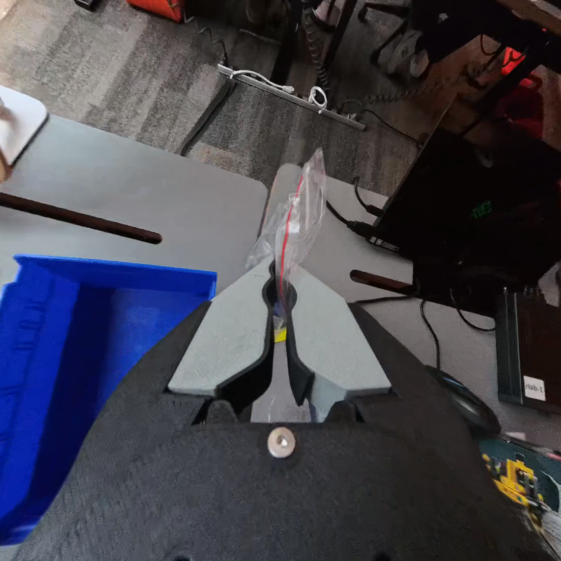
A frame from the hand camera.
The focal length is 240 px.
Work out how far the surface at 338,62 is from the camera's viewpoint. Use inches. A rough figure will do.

about 61 in

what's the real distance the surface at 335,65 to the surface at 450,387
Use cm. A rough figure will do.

about 198 cm

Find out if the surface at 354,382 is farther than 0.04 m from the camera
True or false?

true

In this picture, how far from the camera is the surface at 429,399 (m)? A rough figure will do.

about 0.06 m

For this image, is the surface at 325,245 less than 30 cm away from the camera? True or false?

false

